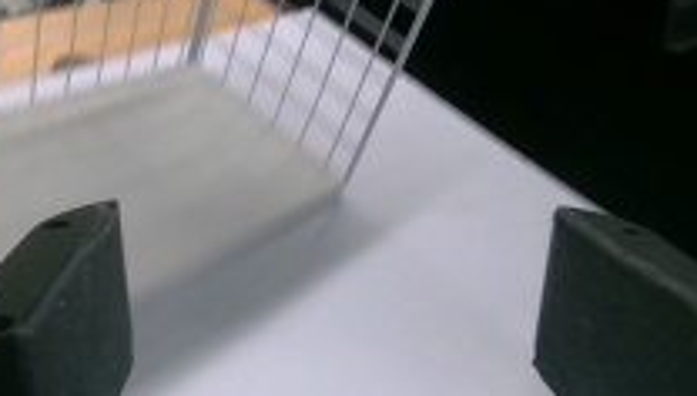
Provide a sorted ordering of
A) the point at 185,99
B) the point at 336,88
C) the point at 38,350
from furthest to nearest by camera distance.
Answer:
the point at 336,88 > the point at 185,99 > the point at 38,350

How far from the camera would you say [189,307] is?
0.38 metres

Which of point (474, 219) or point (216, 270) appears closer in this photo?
point (216, 270)

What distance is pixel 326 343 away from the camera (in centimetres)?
39.2

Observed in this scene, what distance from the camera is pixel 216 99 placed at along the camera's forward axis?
1.685 feet

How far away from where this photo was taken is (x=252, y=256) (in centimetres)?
42.5

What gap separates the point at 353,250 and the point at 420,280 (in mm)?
47

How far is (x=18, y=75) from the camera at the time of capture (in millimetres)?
448

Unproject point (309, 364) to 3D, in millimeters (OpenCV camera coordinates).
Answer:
(-21, 87, 376)

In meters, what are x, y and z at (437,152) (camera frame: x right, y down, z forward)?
(0.070, -0.035, 0.601)

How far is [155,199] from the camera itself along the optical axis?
1.342ft

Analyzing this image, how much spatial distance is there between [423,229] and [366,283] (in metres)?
0.08

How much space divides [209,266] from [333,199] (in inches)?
4.69

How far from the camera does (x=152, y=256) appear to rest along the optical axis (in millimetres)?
376

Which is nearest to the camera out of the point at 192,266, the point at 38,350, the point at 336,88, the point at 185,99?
the point at 38,350

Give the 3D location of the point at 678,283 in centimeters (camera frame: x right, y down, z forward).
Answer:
(3.7, 1.0, 8.5)

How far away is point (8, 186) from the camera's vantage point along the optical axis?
1.228 ft

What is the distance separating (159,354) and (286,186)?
0.515ft

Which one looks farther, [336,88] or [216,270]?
[336,88]

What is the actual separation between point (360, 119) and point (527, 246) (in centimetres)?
16.5

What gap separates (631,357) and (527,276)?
430mm

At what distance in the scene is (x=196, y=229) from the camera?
403mm

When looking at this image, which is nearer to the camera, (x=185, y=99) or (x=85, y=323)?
(x=85, y=323)
